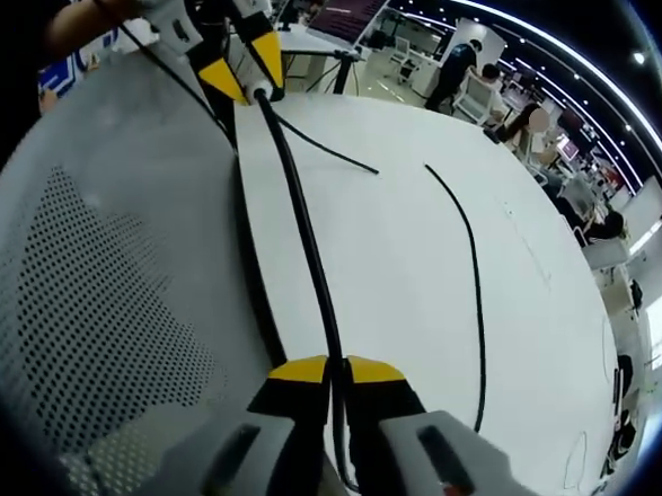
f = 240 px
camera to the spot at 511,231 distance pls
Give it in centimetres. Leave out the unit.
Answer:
43.5
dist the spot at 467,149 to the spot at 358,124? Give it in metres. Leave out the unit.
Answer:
0.392
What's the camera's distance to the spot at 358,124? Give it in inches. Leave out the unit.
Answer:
19.8
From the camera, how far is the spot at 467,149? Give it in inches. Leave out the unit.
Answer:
24.6
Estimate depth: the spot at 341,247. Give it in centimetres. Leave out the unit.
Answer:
29.9
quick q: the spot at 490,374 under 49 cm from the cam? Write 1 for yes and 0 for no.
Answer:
1
